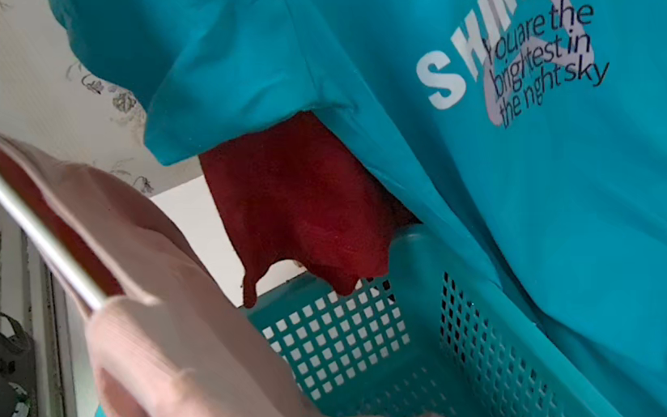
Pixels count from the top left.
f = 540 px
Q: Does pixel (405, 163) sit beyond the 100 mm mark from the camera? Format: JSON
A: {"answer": true}
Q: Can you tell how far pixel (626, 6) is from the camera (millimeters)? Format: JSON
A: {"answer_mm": 394}
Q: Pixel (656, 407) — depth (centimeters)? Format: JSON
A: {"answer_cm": 35.6}
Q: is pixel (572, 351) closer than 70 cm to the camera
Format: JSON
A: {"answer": true}
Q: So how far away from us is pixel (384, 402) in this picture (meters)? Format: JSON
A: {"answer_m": 0.444}
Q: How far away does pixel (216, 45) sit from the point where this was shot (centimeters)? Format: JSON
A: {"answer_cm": 26.9}
